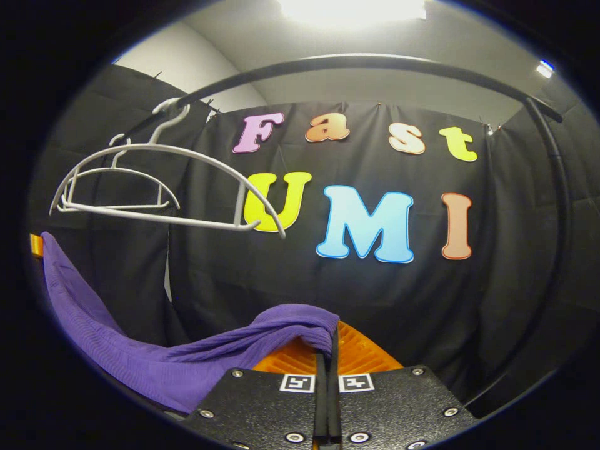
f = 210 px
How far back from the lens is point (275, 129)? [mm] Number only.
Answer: 1057
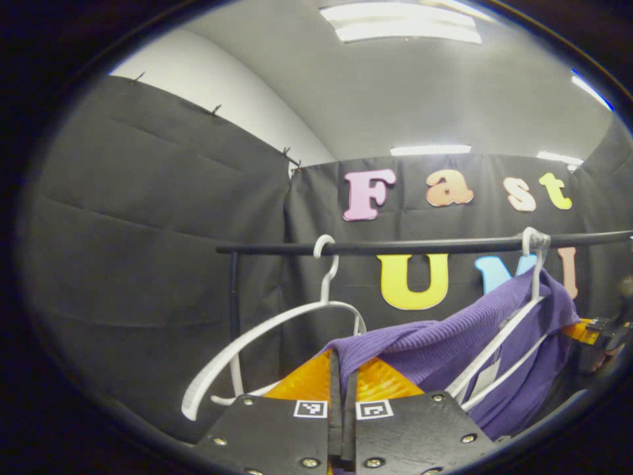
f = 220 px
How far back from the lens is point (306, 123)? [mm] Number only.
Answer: 2216
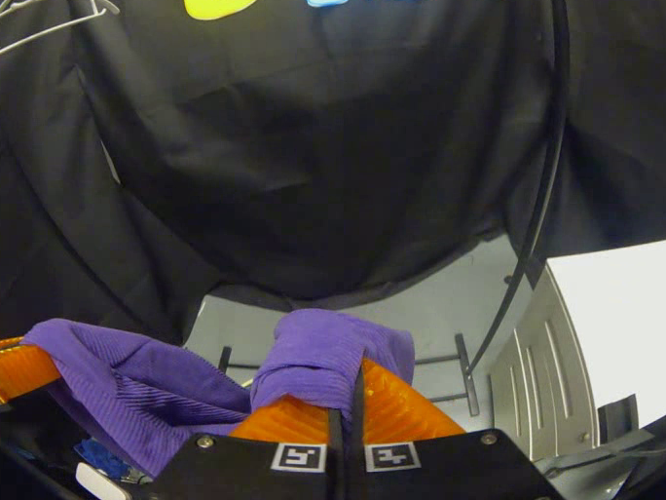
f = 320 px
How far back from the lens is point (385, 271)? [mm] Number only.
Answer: 1198
